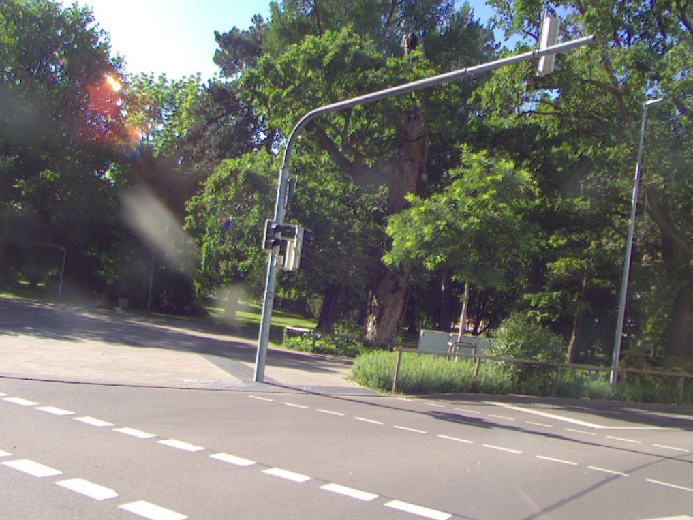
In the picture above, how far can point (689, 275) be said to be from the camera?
27.1m

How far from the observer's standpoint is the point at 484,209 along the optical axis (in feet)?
56.8

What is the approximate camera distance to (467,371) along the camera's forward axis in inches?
623

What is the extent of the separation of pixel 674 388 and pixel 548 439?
14.0 m

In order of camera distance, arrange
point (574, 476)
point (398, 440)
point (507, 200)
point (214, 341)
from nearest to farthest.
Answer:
point (574, 476)
point (398, 440)
point (507, 200)
point (214, 341)

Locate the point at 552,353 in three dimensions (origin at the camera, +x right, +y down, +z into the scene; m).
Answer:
(5.19, 2.30, 17.23)

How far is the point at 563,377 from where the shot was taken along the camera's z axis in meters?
19.6

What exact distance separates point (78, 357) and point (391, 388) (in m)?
6.76

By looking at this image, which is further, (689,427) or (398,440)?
(689,427)

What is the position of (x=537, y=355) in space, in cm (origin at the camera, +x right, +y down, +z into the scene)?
(489, 239, 1743)

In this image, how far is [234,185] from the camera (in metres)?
23.8

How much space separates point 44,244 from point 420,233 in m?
44.1

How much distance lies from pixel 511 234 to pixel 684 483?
10147 mm

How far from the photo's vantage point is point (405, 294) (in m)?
28.0

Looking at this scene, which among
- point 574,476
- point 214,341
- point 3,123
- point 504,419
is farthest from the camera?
point 3,123

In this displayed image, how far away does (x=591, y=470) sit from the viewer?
8.35 meters

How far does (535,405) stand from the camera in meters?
15.9

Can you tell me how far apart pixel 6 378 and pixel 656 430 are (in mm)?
12128

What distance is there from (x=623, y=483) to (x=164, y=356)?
36.9 ft

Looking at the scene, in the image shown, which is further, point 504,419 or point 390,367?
point 390,367

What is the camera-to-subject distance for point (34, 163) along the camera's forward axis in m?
42.9

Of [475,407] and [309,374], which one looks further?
[309,374]

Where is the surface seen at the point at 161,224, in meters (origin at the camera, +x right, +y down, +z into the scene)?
(-9.96, -1.80, 35.89)
